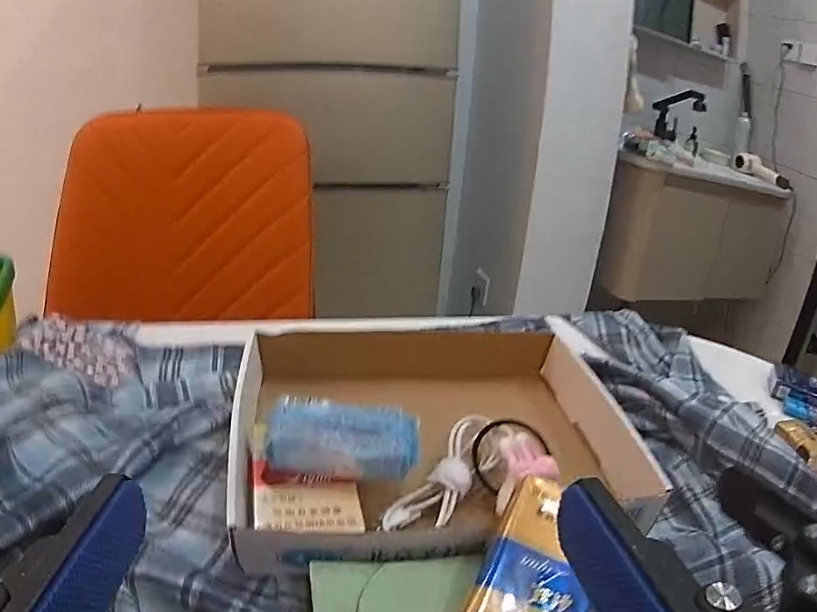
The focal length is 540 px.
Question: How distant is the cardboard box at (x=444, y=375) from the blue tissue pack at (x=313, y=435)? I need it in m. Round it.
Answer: about 0.16 m

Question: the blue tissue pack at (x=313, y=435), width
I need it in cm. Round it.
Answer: about 4 cm

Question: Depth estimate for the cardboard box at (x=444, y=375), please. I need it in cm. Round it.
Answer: about 41 cm

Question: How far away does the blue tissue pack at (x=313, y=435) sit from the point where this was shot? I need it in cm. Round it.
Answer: about 28 cm

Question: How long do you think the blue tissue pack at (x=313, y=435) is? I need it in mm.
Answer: about 81 mm

